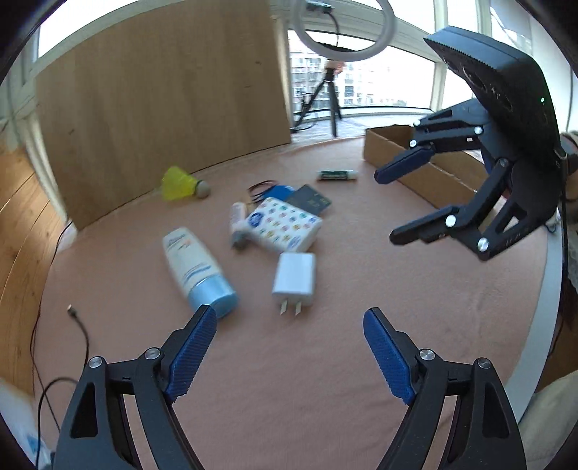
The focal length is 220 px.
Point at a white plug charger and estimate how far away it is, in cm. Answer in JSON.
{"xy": [293, 286], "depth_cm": 19.3}
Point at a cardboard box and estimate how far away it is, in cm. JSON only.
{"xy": [452, 176], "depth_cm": 24.1}
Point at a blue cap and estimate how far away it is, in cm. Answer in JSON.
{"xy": [213, 291], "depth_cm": 18.8}
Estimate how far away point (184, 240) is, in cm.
23.9
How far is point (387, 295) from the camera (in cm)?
20.3
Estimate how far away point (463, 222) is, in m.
0.11
